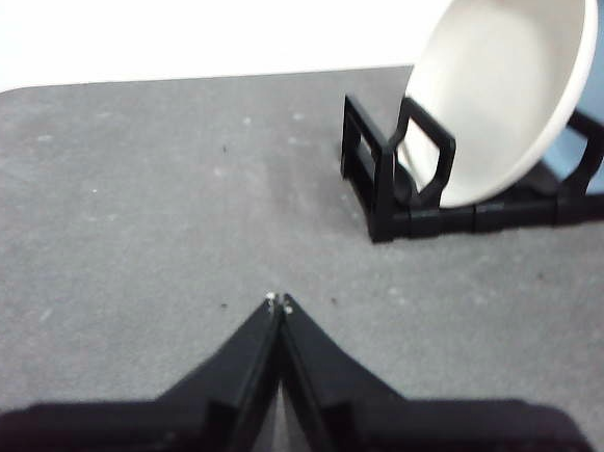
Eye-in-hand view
How far left/right must the TCP travel to sit in line with the blue plate at (563, 156)?
Options: right 9.9 inches | left 9.9 inches
right 9.9 inches
Work out how far the blue plate at (563, 156) is from the camera's viewpoint.
Options: 34.1 inches | 7.9 inches | 16.4 inches
16.4 inches
